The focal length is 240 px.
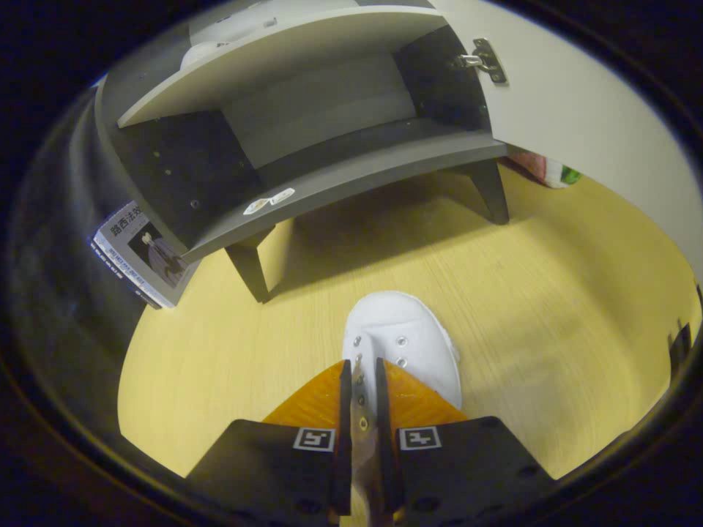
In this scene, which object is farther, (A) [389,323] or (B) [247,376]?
(B) [247,376]

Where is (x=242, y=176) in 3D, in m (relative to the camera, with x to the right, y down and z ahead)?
(-0.208, -0.190, 0.393)

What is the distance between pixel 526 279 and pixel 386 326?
0.533ft

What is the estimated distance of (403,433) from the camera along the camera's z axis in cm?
6.2

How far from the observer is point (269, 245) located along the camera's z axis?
0.403 meters

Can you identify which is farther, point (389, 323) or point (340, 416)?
point (389, 323)

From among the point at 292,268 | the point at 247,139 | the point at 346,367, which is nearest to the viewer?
the point at 346,367

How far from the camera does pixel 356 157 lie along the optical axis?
24.9cm

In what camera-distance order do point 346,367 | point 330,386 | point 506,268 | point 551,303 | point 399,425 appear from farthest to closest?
point 506,268 → point 551,303 → point 346,367 → point 330,386 → point 399,425

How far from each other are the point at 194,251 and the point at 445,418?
0.861 feet

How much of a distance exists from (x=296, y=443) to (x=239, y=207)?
266 mm

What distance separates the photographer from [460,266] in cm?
24.1

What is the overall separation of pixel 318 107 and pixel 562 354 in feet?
1.885

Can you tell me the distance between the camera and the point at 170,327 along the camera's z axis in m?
0.350

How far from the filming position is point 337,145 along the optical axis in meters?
0.343

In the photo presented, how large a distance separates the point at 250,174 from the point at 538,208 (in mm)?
511

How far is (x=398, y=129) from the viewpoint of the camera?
326 mm

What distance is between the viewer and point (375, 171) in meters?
0.192

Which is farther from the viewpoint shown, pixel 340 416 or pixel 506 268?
pixel 506 268

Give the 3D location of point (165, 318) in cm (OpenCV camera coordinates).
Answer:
(-40.2, 12.6, 38.5)

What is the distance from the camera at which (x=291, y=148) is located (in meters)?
0.439

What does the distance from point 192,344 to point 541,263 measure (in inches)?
19.26

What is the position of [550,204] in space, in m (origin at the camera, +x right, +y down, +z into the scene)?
(0.310, -0.113, 0.271)
